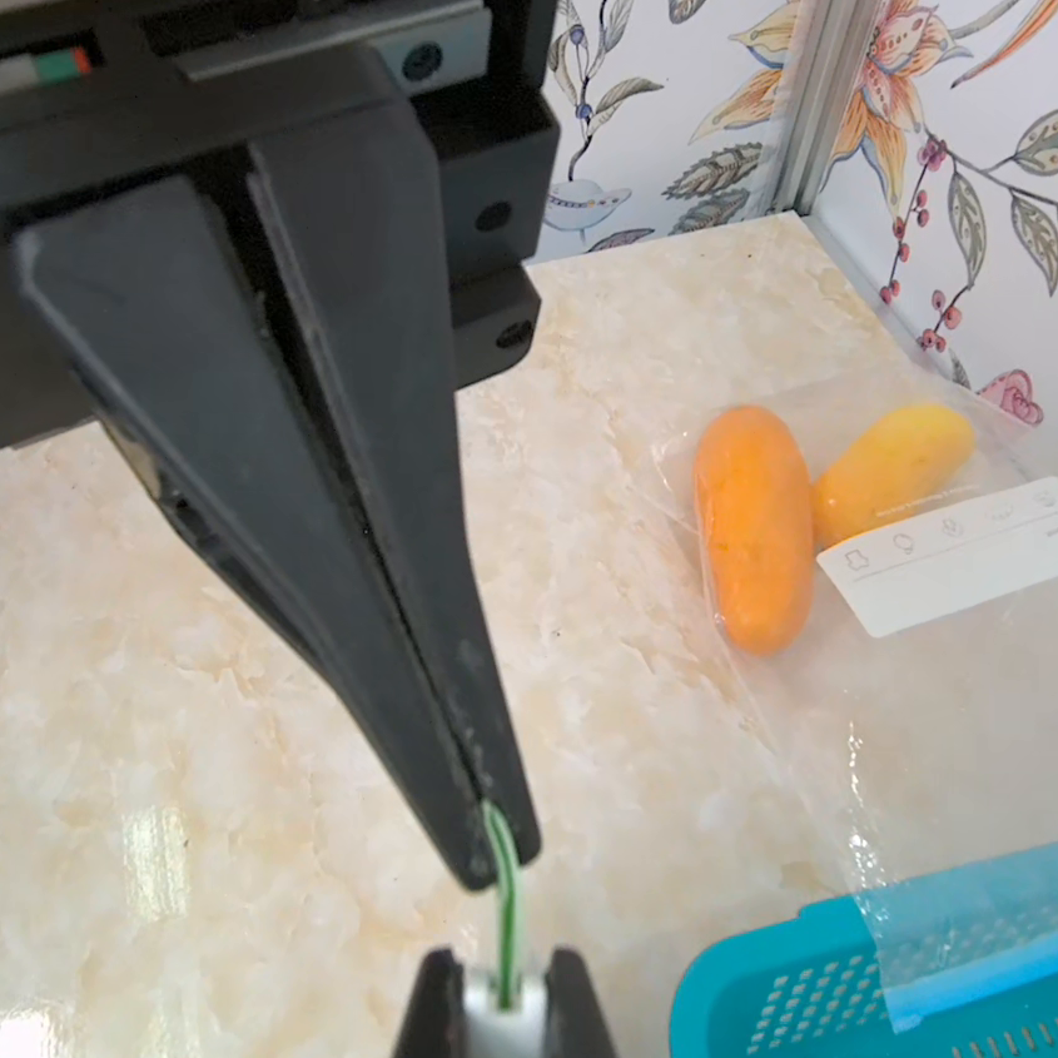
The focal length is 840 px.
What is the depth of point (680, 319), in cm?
65.5
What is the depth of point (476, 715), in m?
0.091
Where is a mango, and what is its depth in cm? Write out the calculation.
Pixel: (749, 461)
Edges: (744, 407), (769, 654)
Apparent size = sqrt((769 - 744)^2 + (654 - 407)^2) = 248 px
Real size ≈ 14.4 cm
Depth = focal length * real size / apparent size = 840 * 14.4 / 248 = 48.8 cm
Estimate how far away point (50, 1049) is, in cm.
38.0
